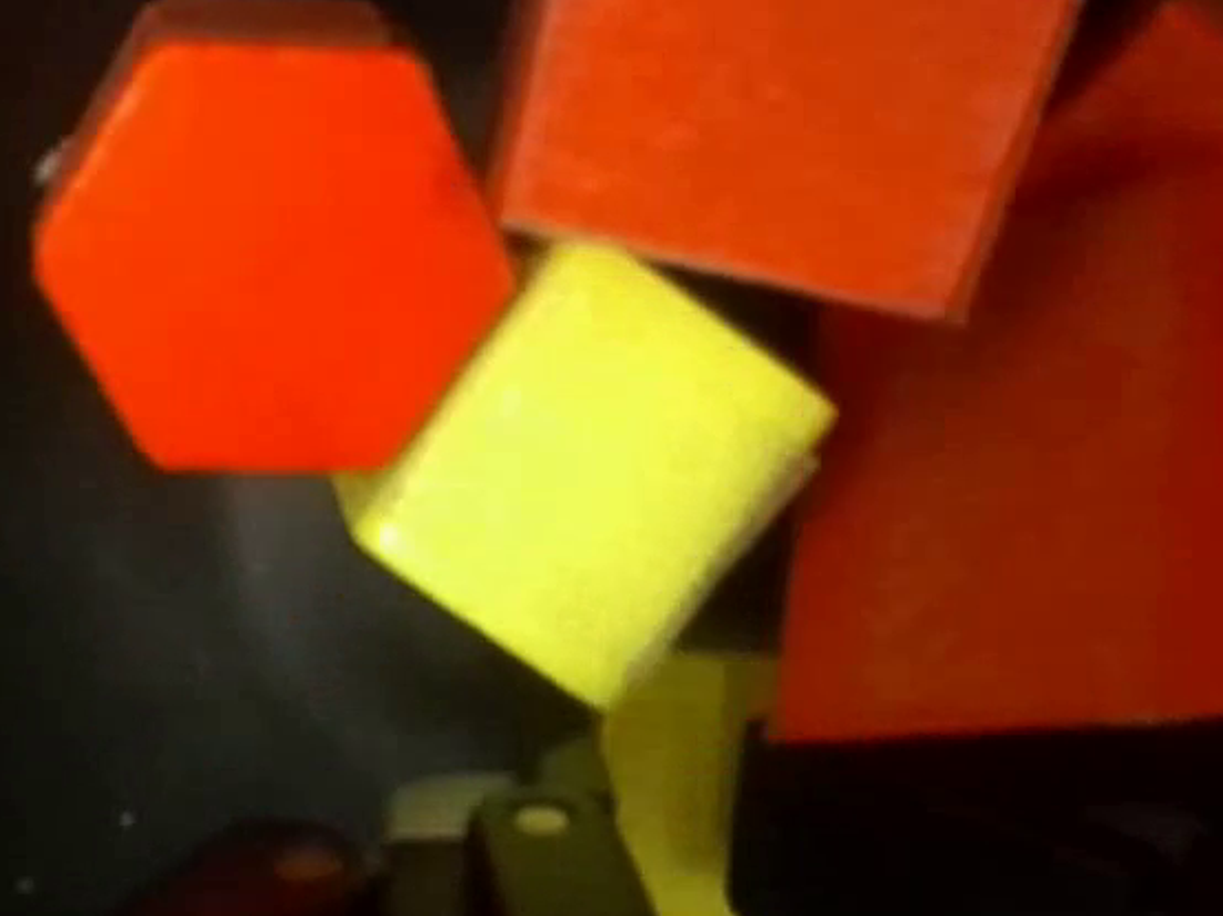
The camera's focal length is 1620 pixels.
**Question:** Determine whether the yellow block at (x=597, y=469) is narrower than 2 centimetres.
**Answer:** No.

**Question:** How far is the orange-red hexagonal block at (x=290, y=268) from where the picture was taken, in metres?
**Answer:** That's 0.128 metres.

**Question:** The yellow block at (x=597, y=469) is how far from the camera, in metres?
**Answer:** 0.137 metres, roughly.

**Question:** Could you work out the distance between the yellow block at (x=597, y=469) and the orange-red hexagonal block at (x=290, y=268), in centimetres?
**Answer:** I'd say 3.1 centimetres.

